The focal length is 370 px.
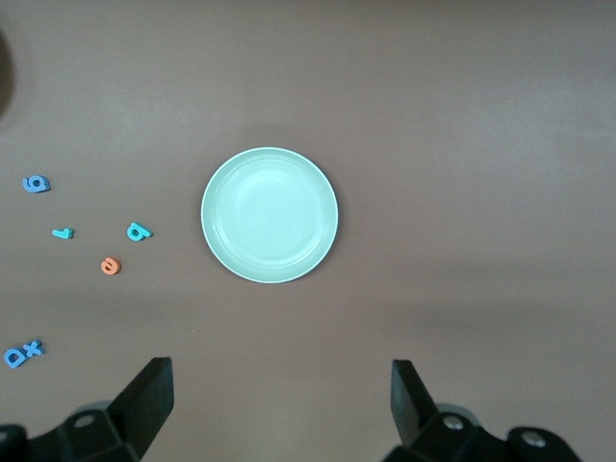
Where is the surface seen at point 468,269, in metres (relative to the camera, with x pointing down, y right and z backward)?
(0.056, 0.242, -0.570)

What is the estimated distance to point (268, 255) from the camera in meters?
0.567

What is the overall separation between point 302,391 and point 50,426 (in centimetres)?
43.5

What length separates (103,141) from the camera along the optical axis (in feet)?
1.821

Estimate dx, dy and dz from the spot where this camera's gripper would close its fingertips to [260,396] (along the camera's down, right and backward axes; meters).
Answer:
(0.208, -0.071, -0.444)

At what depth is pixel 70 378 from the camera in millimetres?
613

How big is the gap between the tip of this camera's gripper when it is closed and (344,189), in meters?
0.418

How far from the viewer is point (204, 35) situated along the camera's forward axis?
53.0 cm

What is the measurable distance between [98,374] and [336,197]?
48.7 centimetres

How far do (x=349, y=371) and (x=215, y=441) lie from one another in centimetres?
25.9

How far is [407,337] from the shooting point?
0.588 meters

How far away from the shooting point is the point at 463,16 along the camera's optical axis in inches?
20.44

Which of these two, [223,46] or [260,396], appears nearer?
[223,46]

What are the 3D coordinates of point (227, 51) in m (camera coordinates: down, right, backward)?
(-0.260, -0.119, -0.533)

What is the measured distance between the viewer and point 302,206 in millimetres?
556

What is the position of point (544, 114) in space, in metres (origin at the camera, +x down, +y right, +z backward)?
(-0.172, 0.339, -0.535)

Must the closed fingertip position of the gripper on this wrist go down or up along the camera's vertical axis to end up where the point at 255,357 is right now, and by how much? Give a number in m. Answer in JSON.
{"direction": "down", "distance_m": 0.142}

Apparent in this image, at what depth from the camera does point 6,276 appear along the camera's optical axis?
1.935 ft

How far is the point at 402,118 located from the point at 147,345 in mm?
533

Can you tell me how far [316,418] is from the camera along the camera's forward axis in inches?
24.05

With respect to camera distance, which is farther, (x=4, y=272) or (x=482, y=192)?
(x=4, y=272)

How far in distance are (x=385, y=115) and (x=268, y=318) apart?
357mm

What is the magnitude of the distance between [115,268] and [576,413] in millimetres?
772

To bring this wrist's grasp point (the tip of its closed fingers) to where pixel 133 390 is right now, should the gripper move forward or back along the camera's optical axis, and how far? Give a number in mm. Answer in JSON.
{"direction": "back", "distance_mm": 41}
